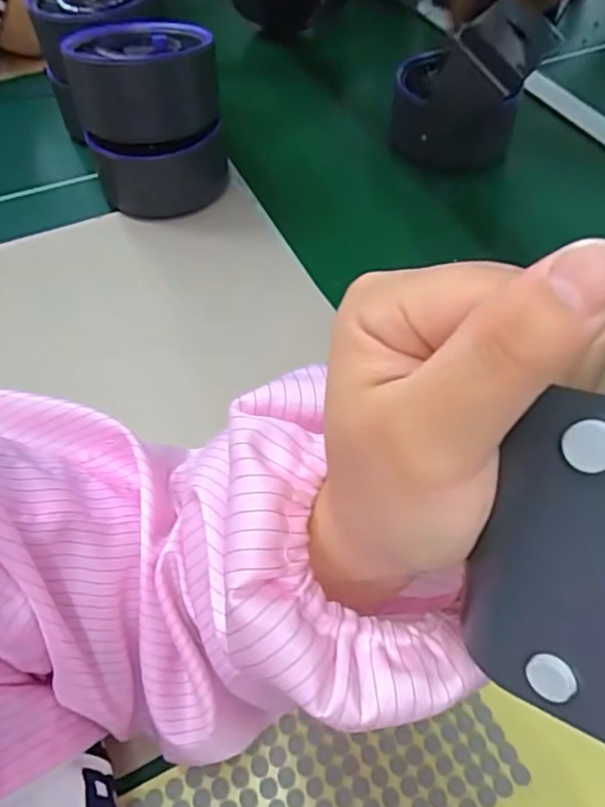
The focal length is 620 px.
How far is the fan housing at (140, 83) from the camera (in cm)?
60.1
